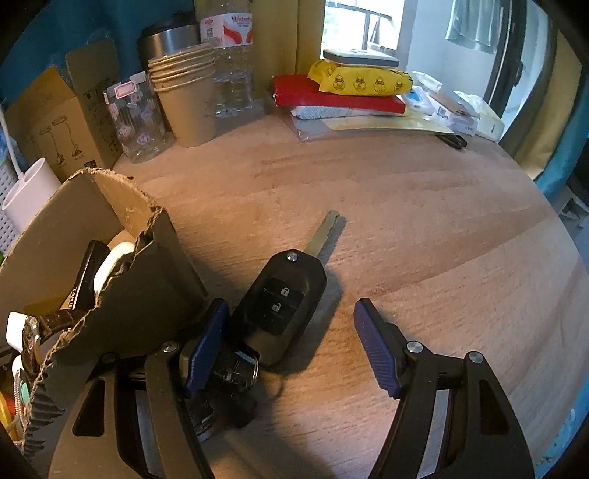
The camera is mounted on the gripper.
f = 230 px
**Compare the point at (402, 381) with the point at (379, 79): which one is closer to the camera?**
the point at (402, 381)

**Could you estimate how far the point at (243, 100) is from the camera?**
26.8 centimetres

**How far does the point at (313, 276) lie from the point of view of this shot?**
11.9 centimetres

**Find the depth of the point at (388, 157).**
21.5 centimetres

**camera to the point at (372, 399) distance pls**
9.2 centimetres

